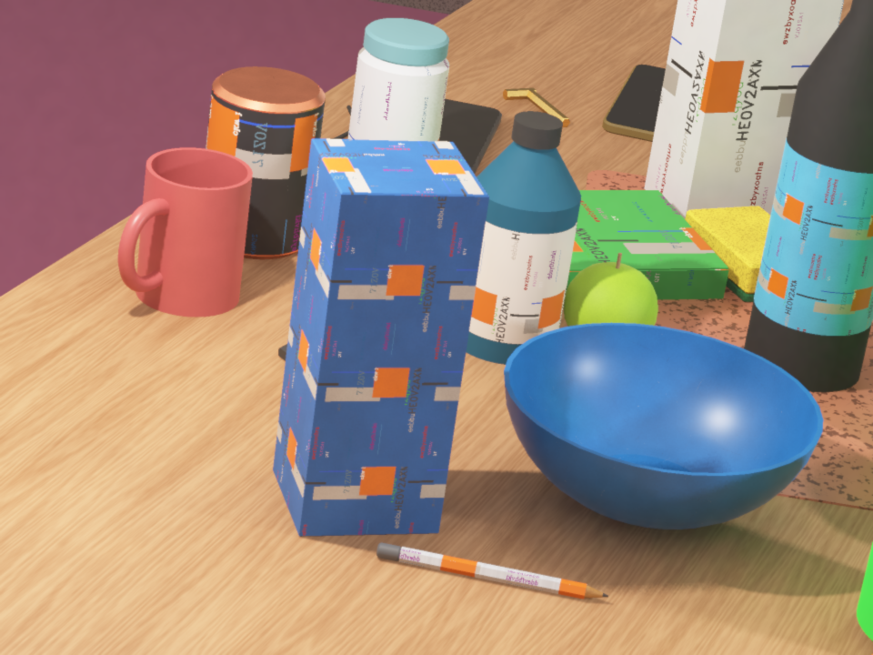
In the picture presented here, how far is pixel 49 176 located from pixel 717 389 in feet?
6.447

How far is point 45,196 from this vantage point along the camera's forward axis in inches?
129.76

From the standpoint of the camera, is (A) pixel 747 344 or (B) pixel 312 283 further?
(A) pixel 747 344

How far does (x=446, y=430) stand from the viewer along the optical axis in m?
1.378

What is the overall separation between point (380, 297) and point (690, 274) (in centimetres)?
43.5

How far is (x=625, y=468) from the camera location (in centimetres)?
137.4

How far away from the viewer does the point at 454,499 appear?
1.444m

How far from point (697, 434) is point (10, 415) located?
0.400 metres

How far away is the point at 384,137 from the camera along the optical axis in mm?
1769

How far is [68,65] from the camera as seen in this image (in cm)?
372.2

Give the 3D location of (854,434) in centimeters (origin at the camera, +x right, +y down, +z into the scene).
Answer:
(25.6, 6.5, 157.8)

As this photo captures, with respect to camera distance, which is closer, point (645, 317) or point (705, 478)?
point (705, 478)

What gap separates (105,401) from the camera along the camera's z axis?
58.83 inches

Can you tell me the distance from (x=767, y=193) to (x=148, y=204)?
50.6 centimetres

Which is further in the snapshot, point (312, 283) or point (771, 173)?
point (771, 173)

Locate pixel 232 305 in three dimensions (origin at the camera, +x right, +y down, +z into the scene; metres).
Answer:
(-0.129, -0.014, 1.624)

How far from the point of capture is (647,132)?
1982 millimetres
